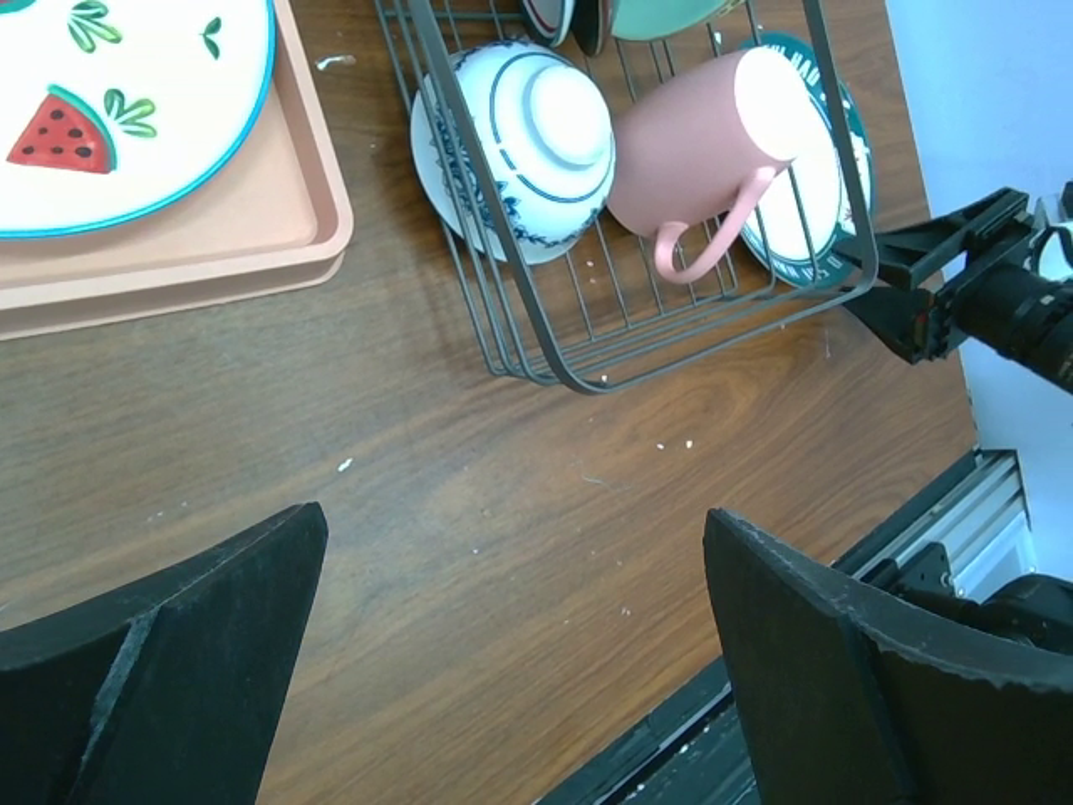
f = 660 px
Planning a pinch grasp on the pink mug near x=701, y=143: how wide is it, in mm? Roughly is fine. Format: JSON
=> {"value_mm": 84}
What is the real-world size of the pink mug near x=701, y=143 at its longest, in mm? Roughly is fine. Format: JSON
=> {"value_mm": 122}
